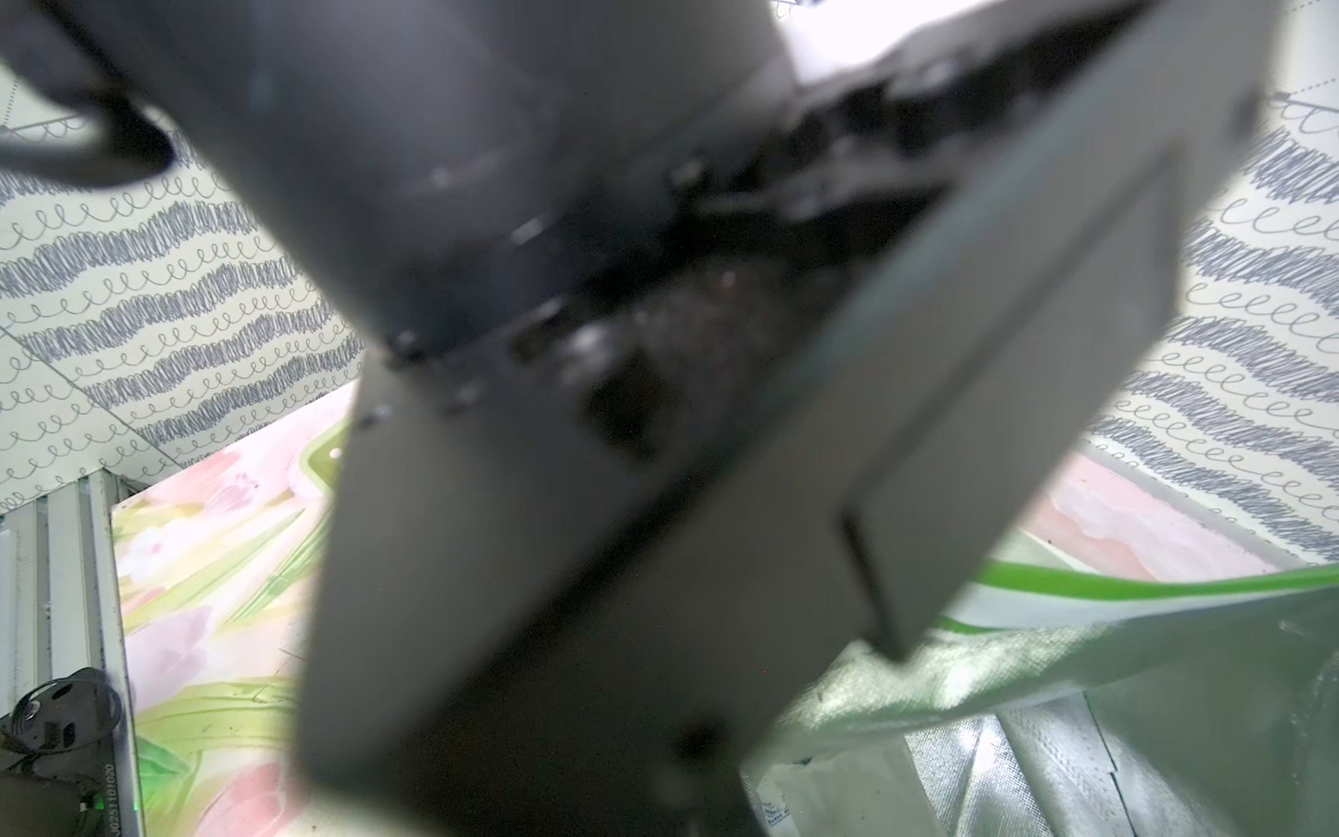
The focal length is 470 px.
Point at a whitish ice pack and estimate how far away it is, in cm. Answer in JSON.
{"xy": [835, 793], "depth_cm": 29.4}
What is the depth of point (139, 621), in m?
0.374
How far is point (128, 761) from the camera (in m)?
0.315
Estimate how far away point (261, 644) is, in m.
0.360
